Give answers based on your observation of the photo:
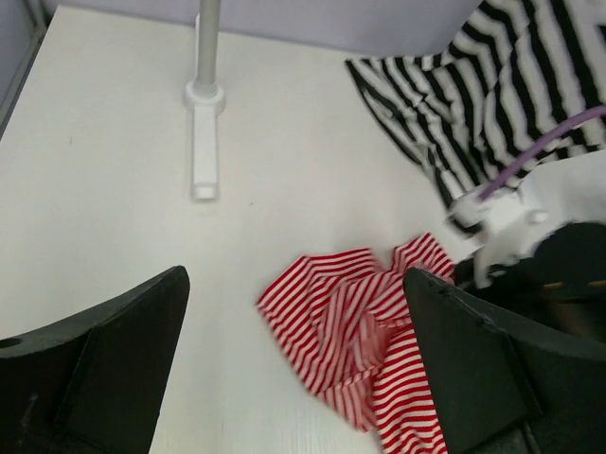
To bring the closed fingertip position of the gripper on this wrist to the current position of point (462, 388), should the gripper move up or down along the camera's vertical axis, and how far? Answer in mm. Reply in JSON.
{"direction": "down", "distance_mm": 24}

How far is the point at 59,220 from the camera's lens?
428 mm

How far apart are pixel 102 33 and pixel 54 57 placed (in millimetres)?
88

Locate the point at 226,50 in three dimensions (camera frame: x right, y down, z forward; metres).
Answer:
(-0.134, -0.311, 0.634)

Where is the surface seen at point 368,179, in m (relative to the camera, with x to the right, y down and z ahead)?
(0.098, -0.078, 0.561)

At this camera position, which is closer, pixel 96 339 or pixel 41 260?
pixel 96 339

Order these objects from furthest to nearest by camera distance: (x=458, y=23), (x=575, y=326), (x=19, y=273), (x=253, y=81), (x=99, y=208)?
(x=458, y=23) > (x=253, y=81) > (x=99, y=208) > (x=19, y=273) > (x=575, y=326)

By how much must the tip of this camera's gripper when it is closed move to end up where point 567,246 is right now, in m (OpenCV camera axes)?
(0.162, -0.010, 0.072)

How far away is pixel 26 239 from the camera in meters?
0.410

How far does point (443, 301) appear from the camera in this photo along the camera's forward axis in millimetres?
114

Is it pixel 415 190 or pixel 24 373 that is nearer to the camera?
pixel 24 373

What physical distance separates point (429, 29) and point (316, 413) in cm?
67.7

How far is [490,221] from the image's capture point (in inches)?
11.02

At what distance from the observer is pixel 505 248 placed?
0.281 m

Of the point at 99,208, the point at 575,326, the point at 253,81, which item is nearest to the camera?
the point at 575,326

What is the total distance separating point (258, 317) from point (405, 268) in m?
0.205

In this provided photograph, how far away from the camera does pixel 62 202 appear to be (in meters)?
0.439

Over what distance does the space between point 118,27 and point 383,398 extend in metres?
0.679

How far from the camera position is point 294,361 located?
0.404 meters

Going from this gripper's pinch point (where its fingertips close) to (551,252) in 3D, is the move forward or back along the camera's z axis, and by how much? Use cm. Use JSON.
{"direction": "forward", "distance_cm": 7.7}

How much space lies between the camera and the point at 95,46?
0.572m

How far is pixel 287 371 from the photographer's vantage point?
15.84 inches

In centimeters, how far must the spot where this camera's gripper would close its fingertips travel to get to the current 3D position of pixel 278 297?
28.7

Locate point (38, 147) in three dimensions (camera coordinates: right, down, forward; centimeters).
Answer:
(-34.1, -10.7, 46.7)

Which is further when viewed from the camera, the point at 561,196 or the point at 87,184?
the point at 561,196

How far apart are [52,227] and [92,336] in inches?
16.46
